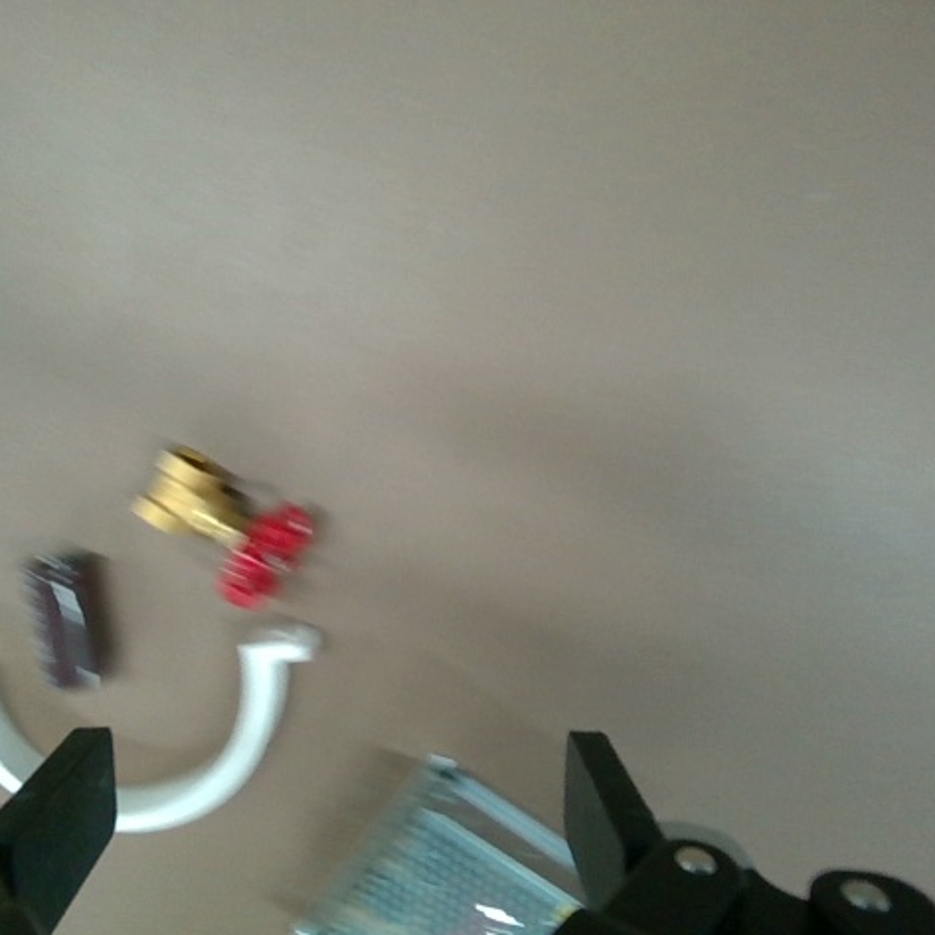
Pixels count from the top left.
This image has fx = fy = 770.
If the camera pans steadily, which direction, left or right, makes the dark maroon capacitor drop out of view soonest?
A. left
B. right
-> B
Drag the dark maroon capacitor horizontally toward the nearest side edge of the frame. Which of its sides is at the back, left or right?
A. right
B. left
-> A
